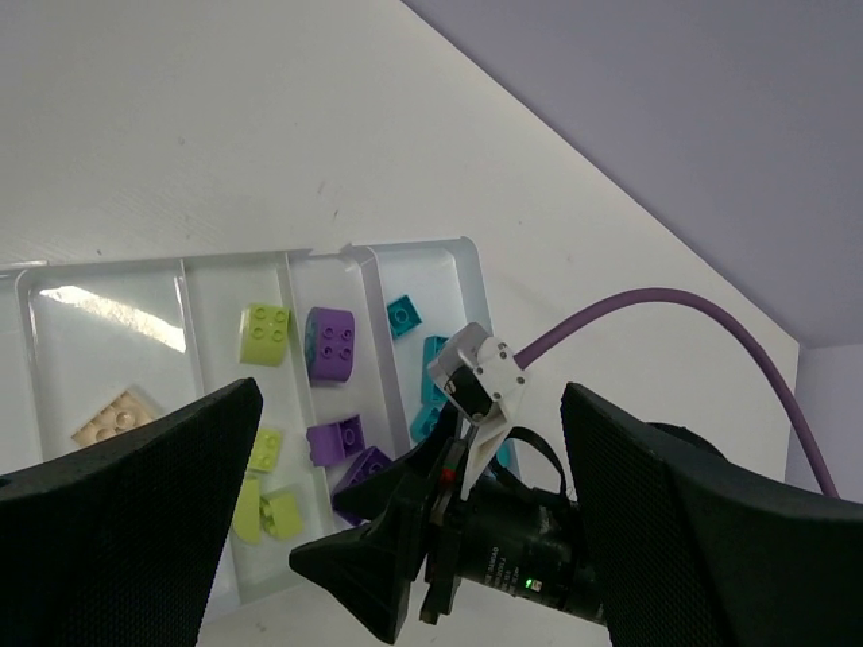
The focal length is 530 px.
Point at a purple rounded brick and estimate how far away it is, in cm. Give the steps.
Location: (328, 326)
Endpoints: (329, 309), (329, 380)
Size in pixels = 380 - 309 = 71 px
Actual size ~ 6.0 cm
Depth = focal length * actual size / size in pixels = 530 * 6.0 / 71 = 44.8 cm
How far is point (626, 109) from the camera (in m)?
0.59
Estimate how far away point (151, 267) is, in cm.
40.7
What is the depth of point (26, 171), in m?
0.39
